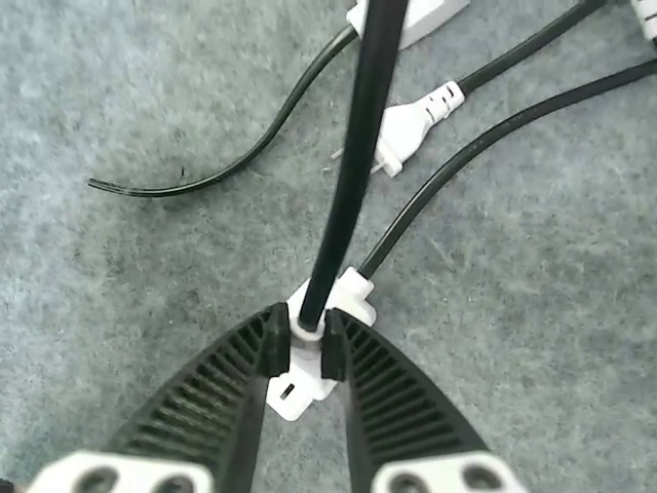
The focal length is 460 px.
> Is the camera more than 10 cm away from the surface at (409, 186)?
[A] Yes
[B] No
[A] Yes
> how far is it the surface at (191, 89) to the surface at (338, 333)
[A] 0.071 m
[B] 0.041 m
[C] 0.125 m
[C] 0.125 m
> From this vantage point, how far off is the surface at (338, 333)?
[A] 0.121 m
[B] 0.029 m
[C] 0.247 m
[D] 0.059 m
[A] 0.121 m
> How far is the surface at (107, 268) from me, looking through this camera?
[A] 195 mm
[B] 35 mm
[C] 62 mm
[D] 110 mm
[A] 195 mm
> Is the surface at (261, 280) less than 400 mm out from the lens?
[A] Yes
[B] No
[A] Yes
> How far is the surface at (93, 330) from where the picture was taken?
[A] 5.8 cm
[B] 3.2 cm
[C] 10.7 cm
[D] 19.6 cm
[D] 19.6 cm
